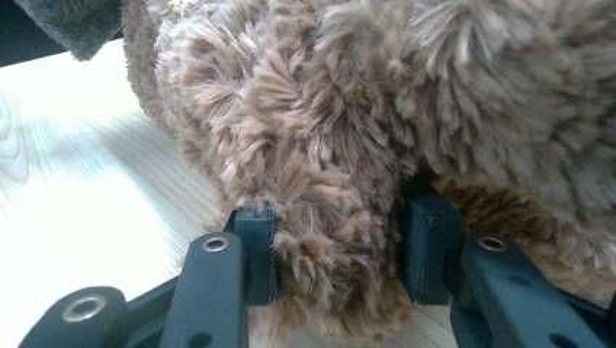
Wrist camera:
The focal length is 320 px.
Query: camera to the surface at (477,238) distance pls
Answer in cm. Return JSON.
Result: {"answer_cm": 7.0}
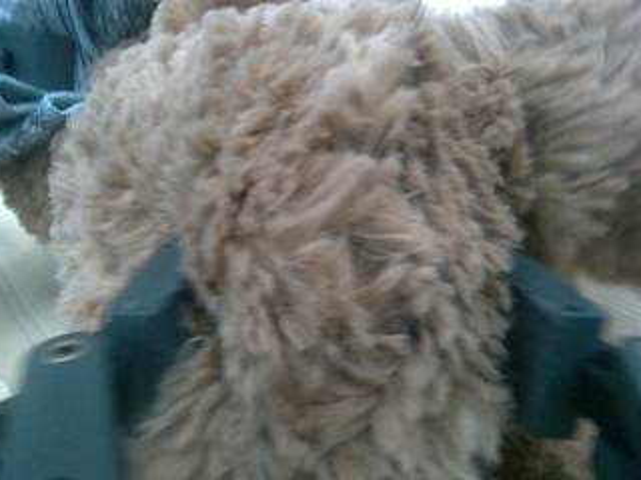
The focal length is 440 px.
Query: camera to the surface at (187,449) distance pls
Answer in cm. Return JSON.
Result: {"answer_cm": 7.0}
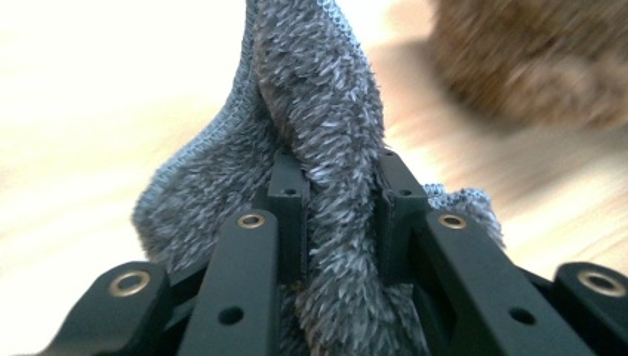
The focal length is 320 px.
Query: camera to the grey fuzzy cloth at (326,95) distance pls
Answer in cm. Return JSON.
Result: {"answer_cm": 9.5}
